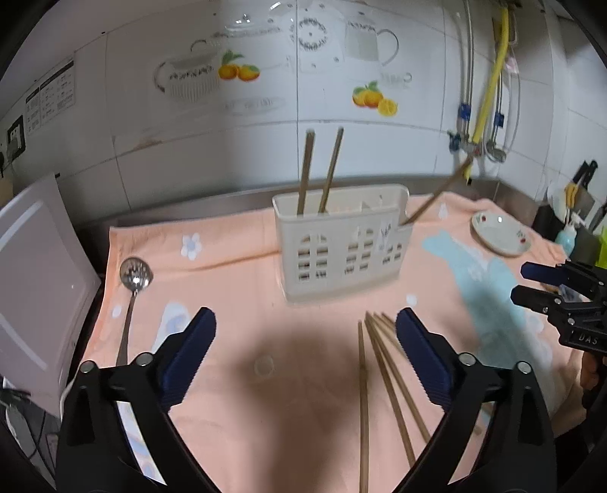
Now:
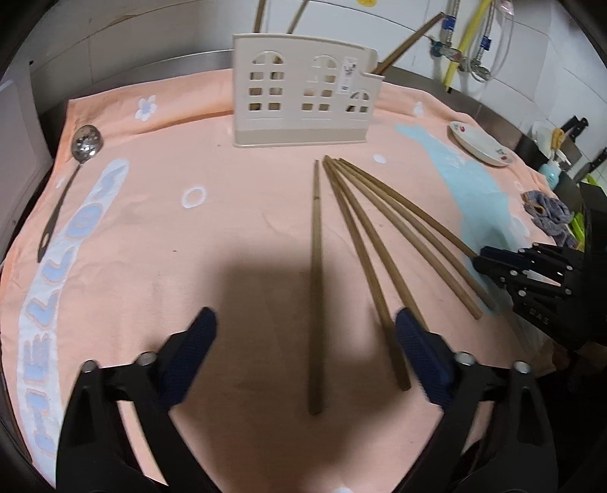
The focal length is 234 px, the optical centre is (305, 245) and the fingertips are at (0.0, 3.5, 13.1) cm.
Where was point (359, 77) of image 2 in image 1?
[393, 234]
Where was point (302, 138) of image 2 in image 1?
[346, 293]
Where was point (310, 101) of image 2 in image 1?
[352, 264]
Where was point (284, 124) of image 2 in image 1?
[330, 285]
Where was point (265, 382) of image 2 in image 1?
out of view
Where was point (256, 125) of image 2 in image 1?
[305, 289]
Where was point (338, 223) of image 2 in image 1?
[379, 384]
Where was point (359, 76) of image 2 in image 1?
[394, 232]
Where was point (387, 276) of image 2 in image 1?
[415, 424]
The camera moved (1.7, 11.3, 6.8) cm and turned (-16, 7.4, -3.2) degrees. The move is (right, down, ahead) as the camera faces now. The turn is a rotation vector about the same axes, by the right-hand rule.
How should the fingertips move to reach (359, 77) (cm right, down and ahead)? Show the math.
Same point in image 1: (393, 234)
Lens distortion: too large to triangulate
Depth ≈ 22.8 cm
Right of the camera ≈ 6.5 cm
Down from the camera ≈ -20.6 cm
From the fingertips = (right, down, depth) − fingertips = (6.5, -20.6, 22.8) − (0.0, 3.5, 13.1) = (6.5, -24.1, 9.7) cm
Between the fingers? no
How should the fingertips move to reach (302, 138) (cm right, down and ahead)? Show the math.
Same point in image 1: (346, 293)
Lens distortion: too large to triangulate
Depth ≈ 27.7 cm
Right of the camera ≈ -0.4 cm
Down from the camera ≈ -13.6 cm
From the fingertips = (right, down, depth) − fingertips = (-0.4, -13.6, 27.7) − (0.0, 3.5, 13.1) = (-0.4, -17.1, 14.6) cm
Between the fingers? no
